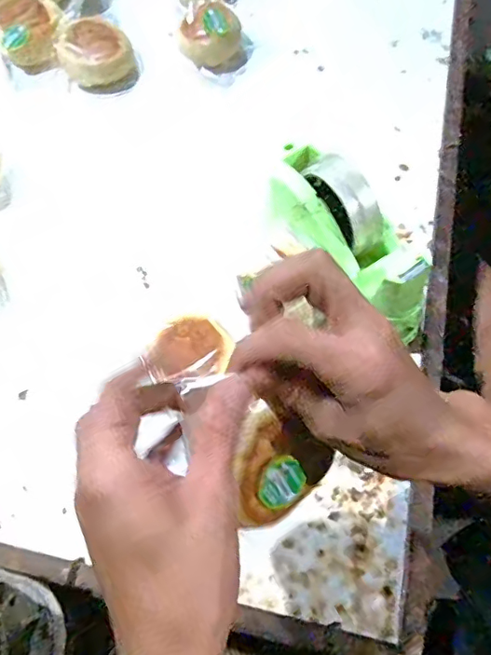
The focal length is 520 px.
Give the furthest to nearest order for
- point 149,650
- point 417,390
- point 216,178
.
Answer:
1. point 216,178
2. point 417,390
3. point 149,650

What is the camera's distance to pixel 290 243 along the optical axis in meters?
0.466

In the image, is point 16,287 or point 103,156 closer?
point 16,287

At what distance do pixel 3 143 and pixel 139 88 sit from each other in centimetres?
18.3

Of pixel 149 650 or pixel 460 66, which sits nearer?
pixel 149 650

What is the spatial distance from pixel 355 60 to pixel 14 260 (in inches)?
19.69

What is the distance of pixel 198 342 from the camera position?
483mm

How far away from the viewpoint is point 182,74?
675 mm

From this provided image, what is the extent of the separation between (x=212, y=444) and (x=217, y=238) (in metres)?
0.352

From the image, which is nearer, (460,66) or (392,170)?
(392,170)

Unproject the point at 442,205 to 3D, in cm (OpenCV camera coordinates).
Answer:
(21.3, -13.2, 56.8)

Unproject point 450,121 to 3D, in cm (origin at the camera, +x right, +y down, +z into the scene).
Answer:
(24.7, -24.8, 63.0)

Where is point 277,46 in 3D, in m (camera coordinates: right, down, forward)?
(0.042, -0.376, 0.697)

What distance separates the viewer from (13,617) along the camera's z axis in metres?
0.405

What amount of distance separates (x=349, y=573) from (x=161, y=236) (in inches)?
14.73

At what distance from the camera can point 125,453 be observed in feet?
0.717

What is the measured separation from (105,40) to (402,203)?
413 mm

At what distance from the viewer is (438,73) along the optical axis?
67.3 cm

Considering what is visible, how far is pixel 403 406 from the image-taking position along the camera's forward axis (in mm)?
255

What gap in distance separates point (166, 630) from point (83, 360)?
34.1 cm

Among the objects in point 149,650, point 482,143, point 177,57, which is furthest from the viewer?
point 482,143

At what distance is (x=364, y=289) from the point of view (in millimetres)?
469

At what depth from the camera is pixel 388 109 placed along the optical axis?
2.153 feet
